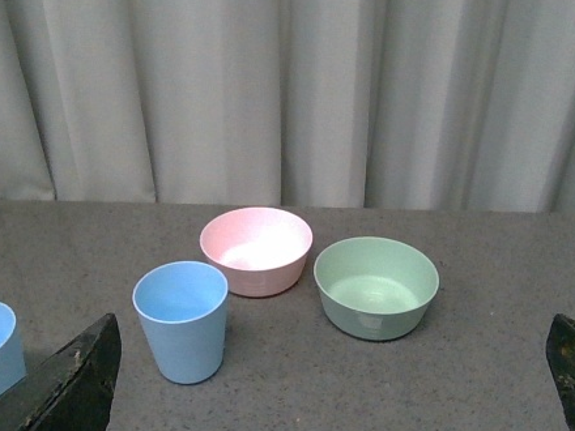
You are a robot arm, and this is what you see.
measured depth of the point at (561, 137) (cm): 65
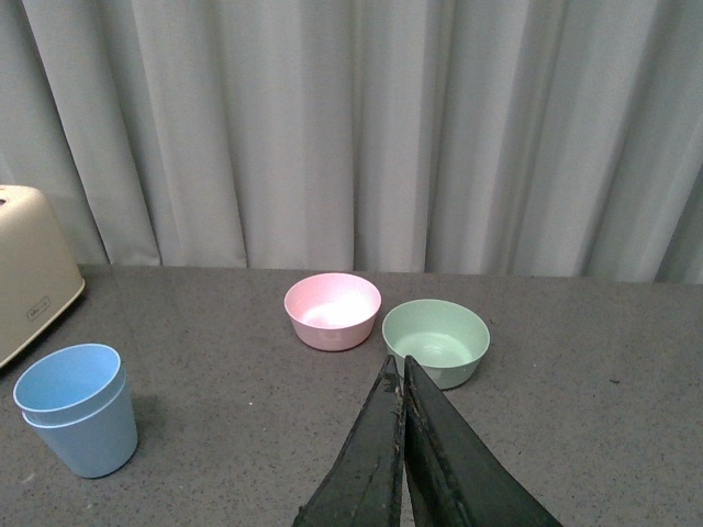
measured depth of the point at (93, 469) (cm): 37
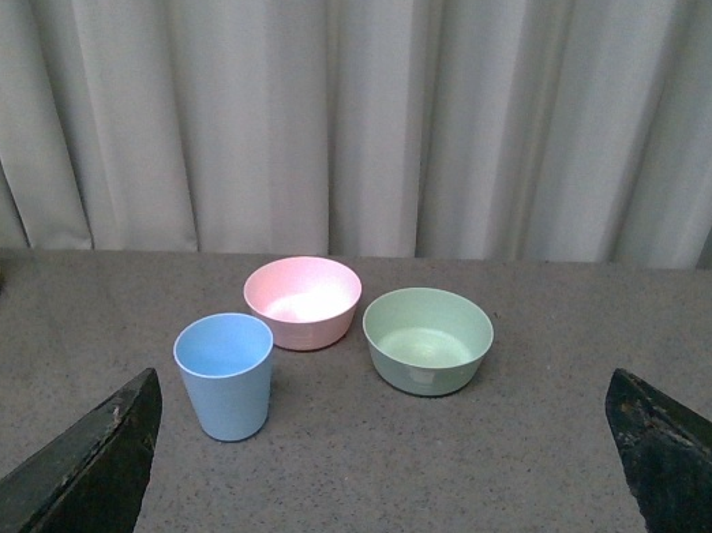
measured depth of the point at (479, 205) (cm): 69
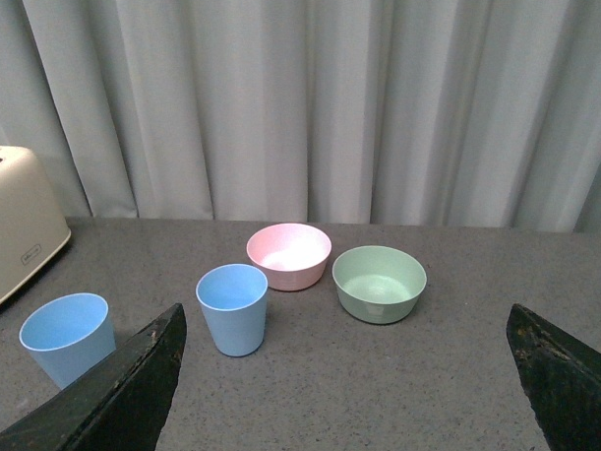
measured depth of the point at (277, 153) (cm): 64
